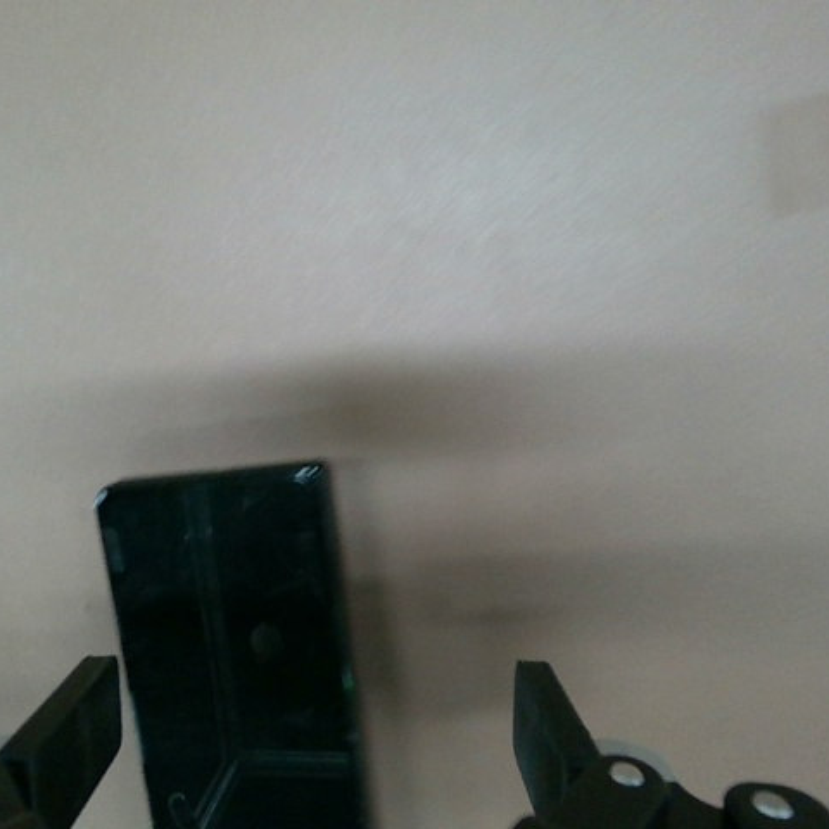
For alignment with the slim phone at (237,641), would you move the gripper left or right?
1. left 2. right
1. left
Given the gripper's current pointing direction, how far ahead of the fingertips is the slim phone at (237,641)?
1. 2.0 in 2. 1.4 in
2. 1.4 in
